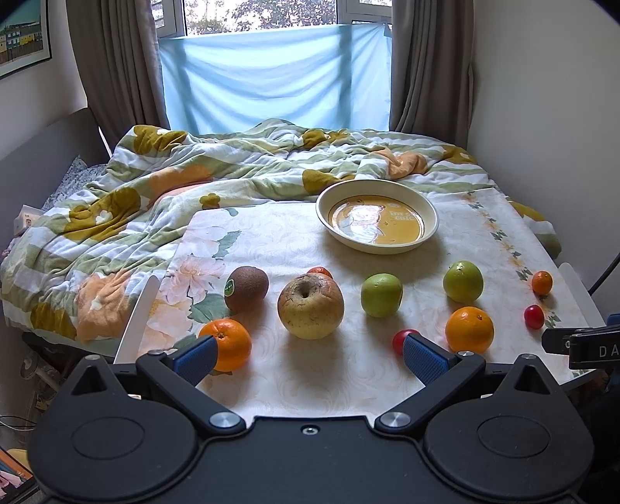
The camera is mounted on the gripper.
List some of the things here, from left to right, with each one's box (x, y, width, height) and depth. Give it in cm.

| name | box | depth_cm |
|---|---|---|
| light blue cloth | [159, 24, 232, 110] | 131.9 |
| orange fruit | [199, 319, 53, 53] | 27.1 |
| brown kiwi | [224, 266, 45, 47] | 32.6 |
| green fruit | [361, 273, 42, 45] | 30.5 |
| grey curtain | [390, 0, 84, 148] | 118.0 |
| red cherry tomato | [392, 329, 29, 27] | 29.0 |
| green fruit | [443, 261, 41, 43] | 31.6 |
| orange fruit | [445, 306, 49, 48] | 26.5 |
| red cherry tomato | [524, 305, 21, 25] | 29.2 |
| orange fruit | [531, 271, 22, 24] | 32.6 |

